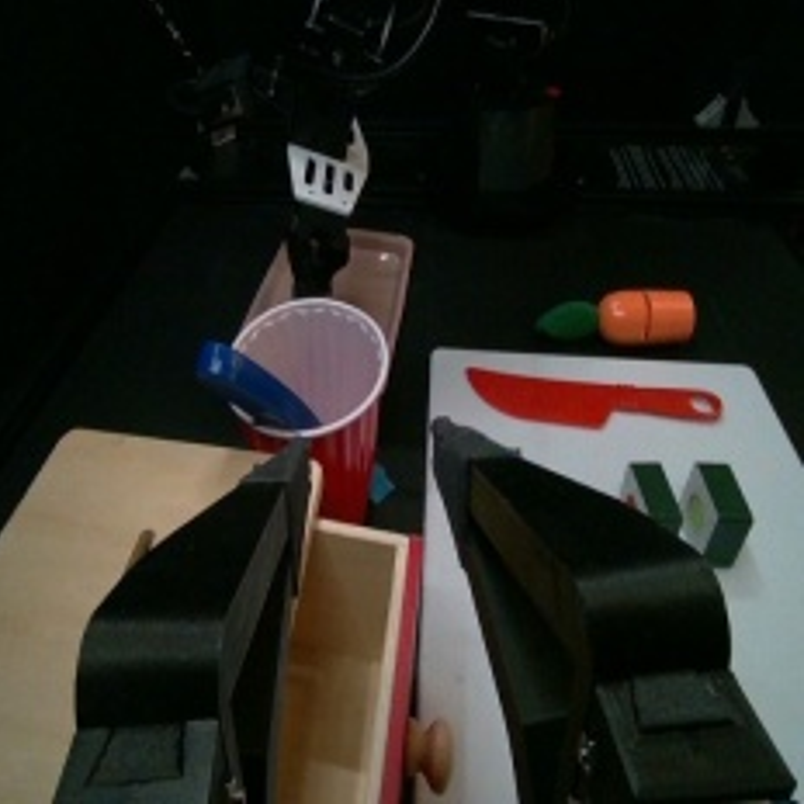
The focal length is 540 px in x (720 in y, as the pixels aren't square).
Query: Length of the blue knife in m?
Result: approximately 0.061m
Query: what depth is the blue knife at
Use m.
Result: approximately 0.236m
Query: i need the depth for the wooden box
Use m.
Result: approximately 0.213m
